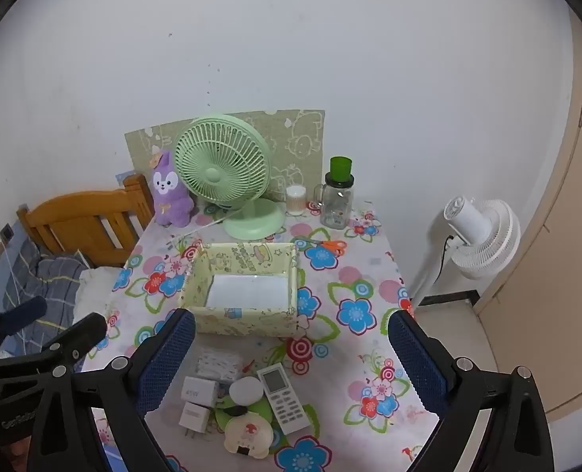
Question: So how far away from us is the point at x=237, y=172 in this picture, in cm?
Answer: about 45.1 centimeters

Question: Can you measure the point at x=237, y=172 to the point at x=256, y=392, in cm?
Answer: about 39.3 centimeters

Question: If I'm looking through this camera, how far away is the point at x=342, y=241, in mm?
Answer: about 613 millimeters

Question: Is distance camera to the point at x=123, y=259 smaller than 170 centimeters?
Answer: yes

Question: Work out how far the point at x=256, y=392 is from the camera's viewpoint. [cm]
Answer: about 32.2 centimeters

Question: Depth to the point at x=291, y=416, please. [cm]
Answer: about 29.7 centimeters

